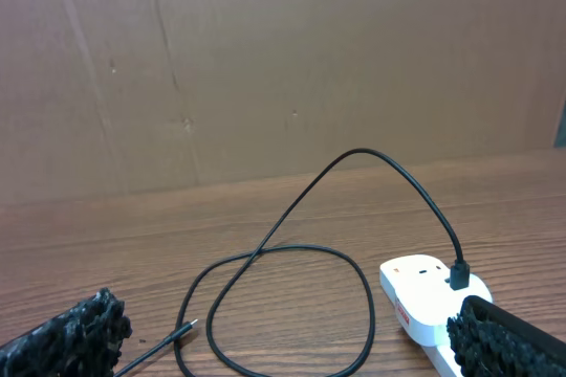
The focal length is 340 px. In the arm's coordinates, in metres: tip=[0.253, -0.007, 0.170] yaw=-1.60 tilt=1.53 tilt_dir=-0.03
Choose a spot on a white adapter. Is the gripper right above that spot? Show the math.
White adapter: at (427, 302)
Spot straight below the gripper: below the picture
Offset right in the picture ≈ 0.086 m
Offset up in the picture ≈ 0.123 m
Picture right, in the arm's axes = (cos(yaw), sin(yaw)) = (cos(-1.60), sin(-1.60)) = (-0.029, -1.000)
Picture up, in the arm's axes = (-sin(yaw), cos(yaw)) = (1.000, -0.029)
Move = offset right × picture right + offset up × picture up = 0.086 × (-0.029, -1.000) + 0.123 × (1.000, -0.029) = (0.121, -0.090) m
New position = tip + move = (0.253, -0.007) + (0.121, -0.090) = (0.374, -0.097) m
Length of the move = √(0.121² + (-0.090)²) = 0.151 m
Lined up (within 0.02 m)? 0.151 ≥ 0.02, so no
